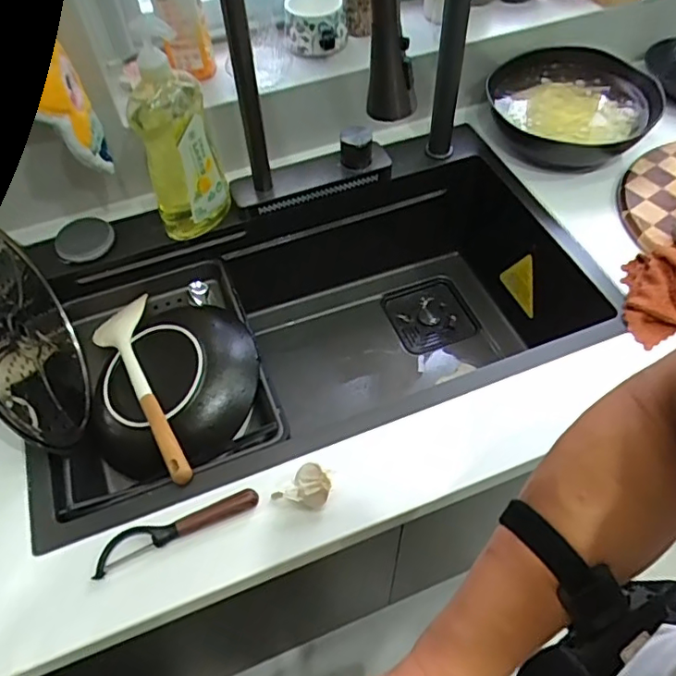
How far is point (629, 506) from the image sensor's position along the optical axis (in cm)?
34.2

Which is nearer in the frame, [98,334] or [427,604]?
[98,334]

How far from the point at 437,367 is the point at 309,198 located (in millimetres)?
330

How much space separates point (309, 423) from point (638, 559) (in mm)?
564

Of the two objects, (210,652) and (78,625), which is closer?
(78,625)

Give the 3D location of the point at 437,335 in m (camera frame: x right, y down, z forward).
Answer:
(0.165, -0.004, 0.939)

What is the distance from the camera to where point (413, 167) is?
2.769 feet

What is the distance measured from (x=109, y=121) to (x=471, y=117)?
51.9 cm

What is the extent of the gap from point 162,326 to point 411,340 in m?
0.405

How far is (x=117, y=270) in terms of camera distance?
792mm

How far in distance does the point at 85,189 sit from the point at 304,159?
0.318m

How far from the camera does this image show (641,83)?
0.803 meters

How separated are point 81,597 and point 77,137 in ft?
1.577

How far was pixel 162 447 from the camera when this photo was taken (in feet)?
2.012

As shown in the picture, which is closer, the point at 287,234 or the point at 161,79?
the point at 161,79

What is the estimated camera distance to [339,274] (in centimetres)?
96.2

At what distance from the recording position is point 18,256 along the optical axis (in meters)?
0.710

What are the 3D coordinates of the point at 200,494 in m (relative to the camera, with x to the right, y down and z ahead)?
(-0.139, 0.158, 0.575)

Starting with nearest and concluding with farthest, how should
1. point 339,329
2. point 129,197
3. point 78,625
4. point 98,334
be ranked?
point 78,625, point 98,334, point 129,197, point 339,329

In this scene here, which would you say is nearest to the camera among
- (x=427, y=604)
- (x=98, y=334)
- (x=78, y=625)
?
(x=78, y=625)

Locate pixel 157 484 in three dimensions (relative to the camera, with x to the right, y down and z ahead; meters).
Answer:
(-0.189, 0.153, 0.598)

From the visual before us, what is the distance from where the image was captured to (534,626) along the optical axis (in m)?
0.343

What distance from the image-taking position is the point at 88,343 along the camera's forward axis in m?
0.760
